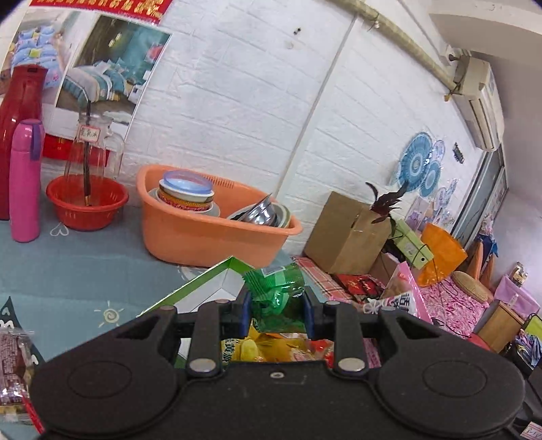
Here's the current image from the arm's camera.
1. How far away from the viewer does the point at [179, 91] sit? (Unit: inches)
It's about 18.5 inches away.
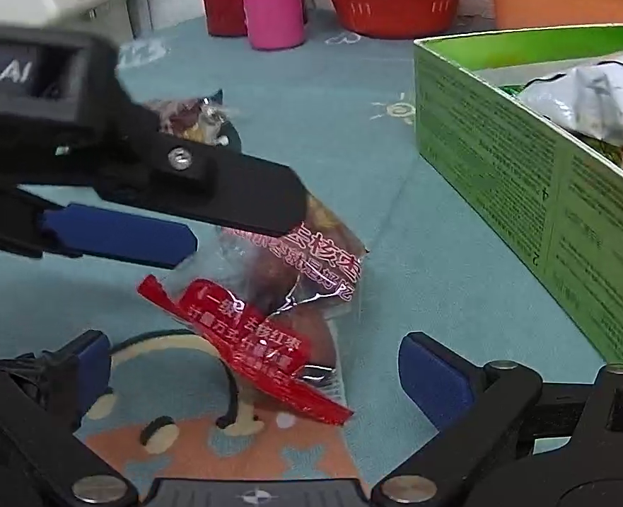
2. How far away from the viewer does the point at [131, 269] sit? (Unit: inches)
It's about 9.7 inches away.
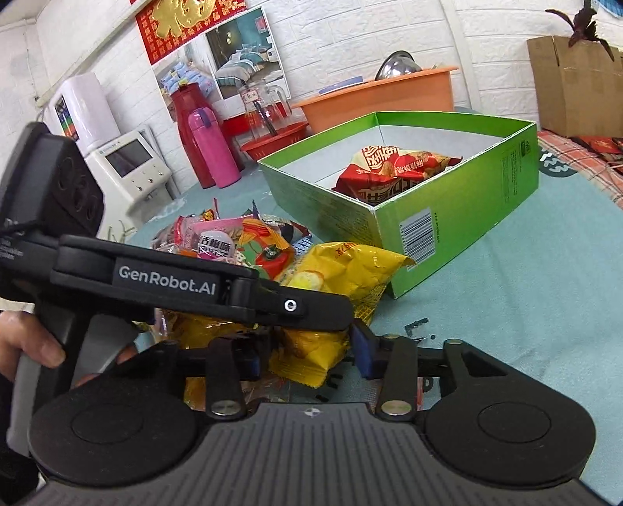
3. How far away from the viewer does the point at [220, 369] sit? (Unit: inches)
It's about 2.9 inches away.
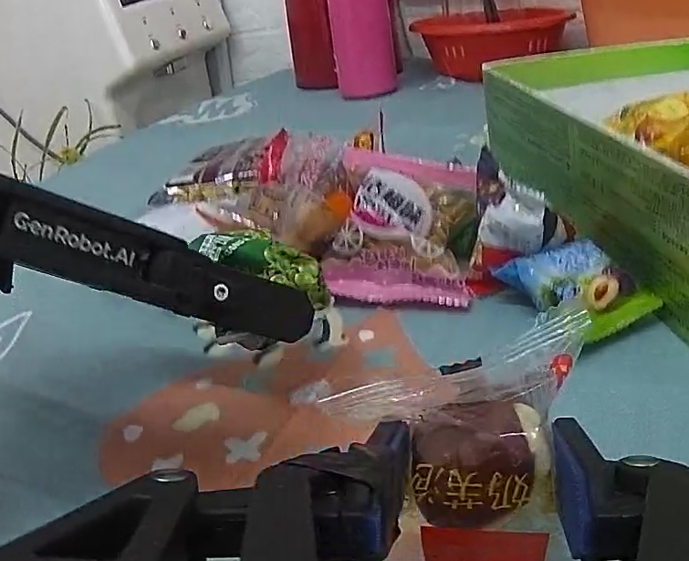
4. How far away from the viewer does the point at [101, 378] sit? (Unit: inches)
It's about 11.8 inches away.
